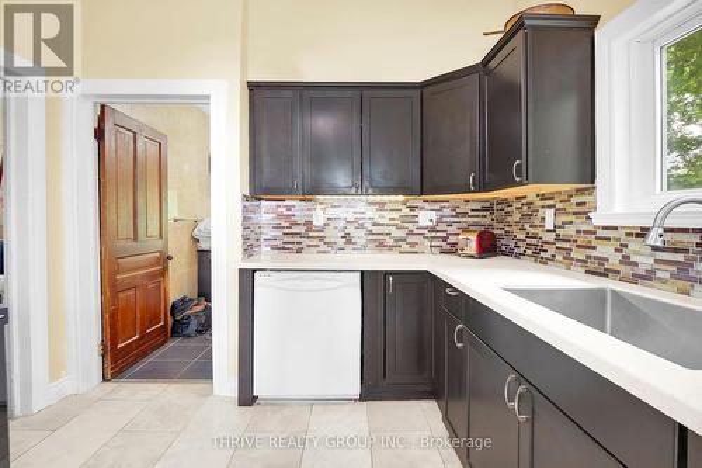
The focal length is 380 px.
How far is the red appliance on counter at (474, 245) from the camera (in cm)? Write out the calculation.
Endpoints: (457, 243), (497, 243)
Real size ~ 28.2 cm
Apparent size = 497 - 457 = 40 px
Distance from the camera = focal length * real size / apparent size = 380 * 28.2 / 40 = 267.9 cm
